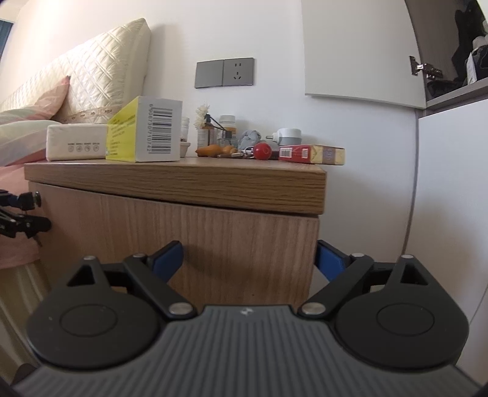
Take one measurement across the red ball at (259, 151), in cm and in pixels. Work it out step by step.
True size ≈ 3.0 cm
Edge pixels: (253, 151), (271, 151)
Size in the image = 271 - 253 = 18 px
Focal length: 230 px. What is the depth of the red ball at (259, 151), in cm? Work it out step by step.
Distance from the camera = focal length * true size / size in the image = 230 * 3.0 / 18 = 38.3 cm
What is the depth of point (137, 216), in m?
0.16
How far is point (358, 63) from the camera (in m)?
0.47
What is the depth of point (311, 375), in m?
0.03
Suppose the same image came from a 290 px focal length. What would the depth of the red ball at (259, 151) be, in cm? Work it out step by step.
Distance from the camera = focal length * true size / size in the image = 290 * 3.0 / 18 = 48.3 cm
